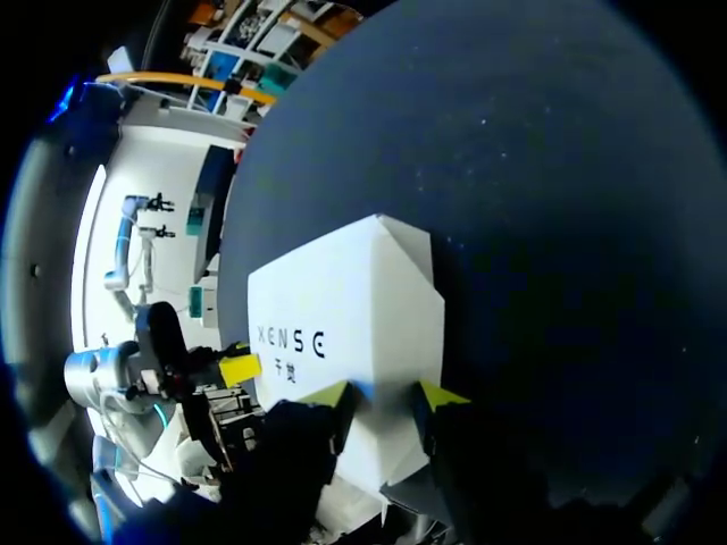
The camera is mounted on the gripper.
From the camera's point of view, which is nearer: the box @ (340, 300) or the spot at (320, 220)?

box @ (340, 300)

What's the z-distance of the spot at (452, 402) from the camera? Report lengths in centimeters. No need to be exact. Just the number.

8

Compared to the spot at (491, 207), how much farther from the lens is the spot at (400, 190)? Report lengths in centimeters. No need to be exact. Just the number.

4

